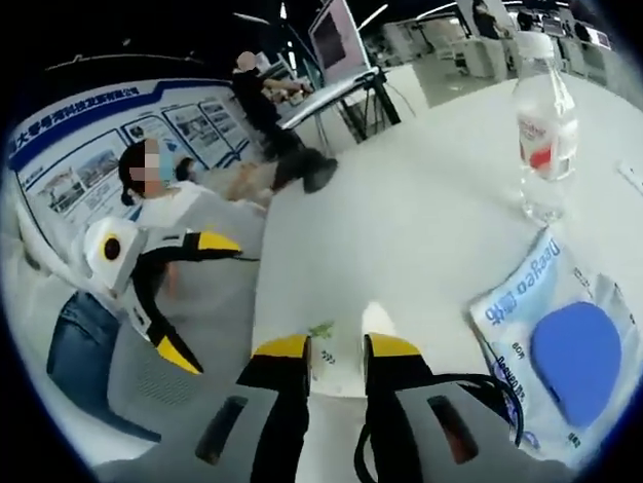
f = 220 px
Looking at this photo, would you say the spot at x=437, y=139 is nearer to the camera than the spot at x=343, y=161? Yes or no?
Yes.

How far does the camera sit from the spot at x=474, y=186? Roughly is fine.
213 mm.

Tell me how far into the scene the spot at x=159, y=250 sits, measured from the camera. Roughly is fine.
185 mm.

